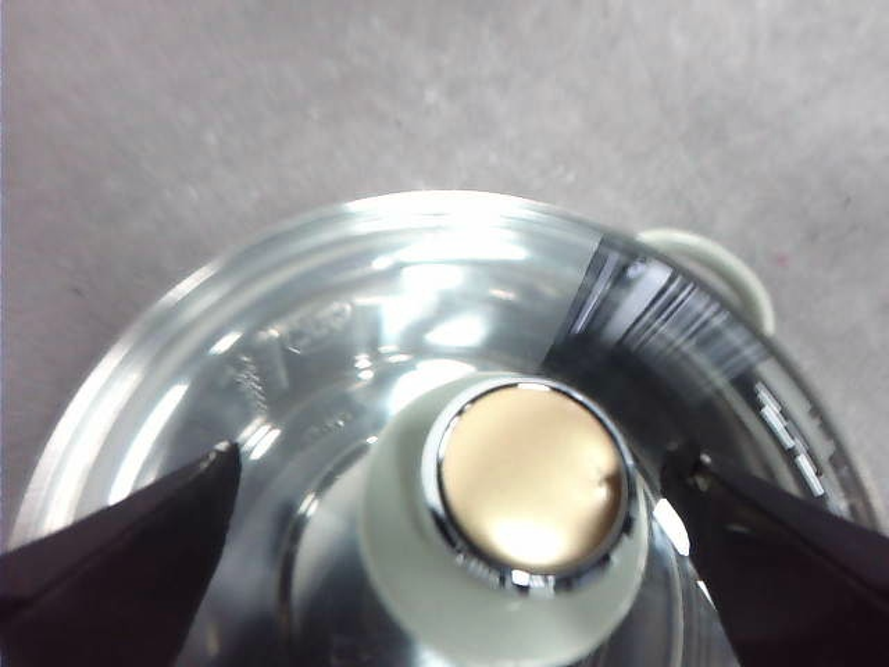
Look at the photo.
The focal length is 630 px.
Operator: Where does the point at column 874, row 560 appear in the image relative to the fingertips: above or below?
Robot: below
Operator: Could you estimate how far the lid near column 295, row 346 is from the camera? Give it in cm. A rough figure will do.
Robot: 23 centimetres
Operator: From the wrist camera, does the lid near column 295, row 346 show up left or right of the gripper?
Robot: left
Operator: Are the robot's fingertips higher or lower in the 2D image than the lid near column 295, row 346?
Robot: lower
